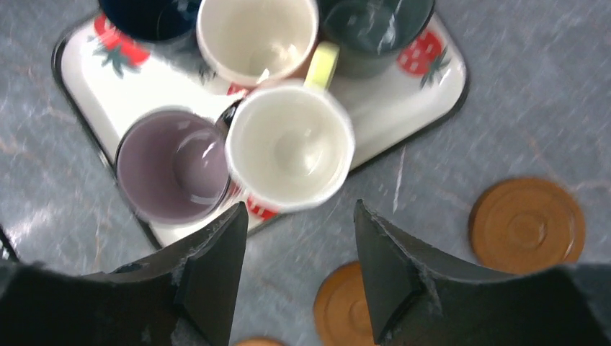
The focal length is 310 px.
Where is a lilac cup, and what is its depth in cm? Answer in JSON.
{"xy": [172, 173], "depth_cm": 30.7}
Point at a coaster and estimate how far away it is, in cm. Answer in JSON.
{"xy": [527, 221], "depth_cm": 30.6}
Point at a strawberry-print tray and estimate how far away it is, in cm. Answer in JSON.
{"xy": [124, 77], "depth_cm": 31.8}
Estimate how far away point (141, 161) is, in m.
0.250
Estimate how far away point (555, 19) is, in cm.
30.8
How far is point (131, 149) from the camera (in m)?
0.237
